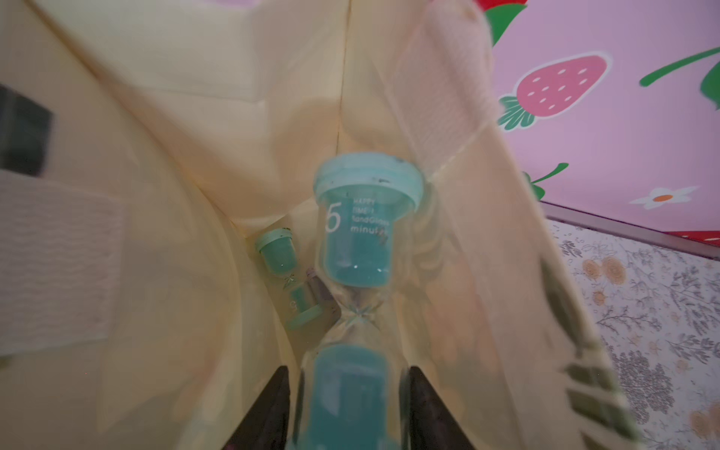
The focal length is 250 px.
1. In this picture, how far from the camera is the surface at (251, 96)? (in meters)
0.099 m.
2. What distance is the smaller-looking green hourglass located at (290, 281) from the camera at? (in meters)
0.294 m.
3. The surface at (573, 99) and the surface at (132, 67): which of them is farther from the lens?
The surface at (573, 99).
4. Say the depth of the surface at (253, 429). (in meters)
0.065 m.
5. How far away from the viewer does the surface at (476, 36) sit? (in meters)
0.063 m.
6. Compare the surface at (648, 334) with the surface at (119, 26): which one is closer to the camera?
The surface at (119, 26).
